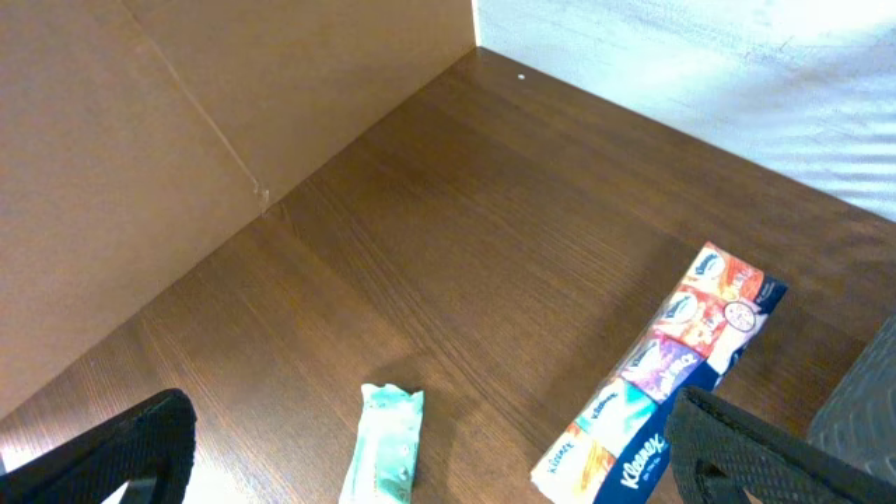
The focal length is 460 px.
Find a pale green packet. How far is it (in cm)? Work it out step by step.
Location: (378, 483)
Endpoints: (357, 442), (417, 452)
Size in the image = √((417 - 357)² + (452 - 442)²) = 61 px
True size ≈ 5.3 cm
Distance from the camera = focal length · true size / size in the image = 460 · 5.3 / 61 = 40.0 cm
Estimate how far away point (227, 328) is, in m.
0.52
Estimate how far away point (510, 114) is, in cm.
64.2
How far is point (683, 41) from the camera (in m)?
0.50
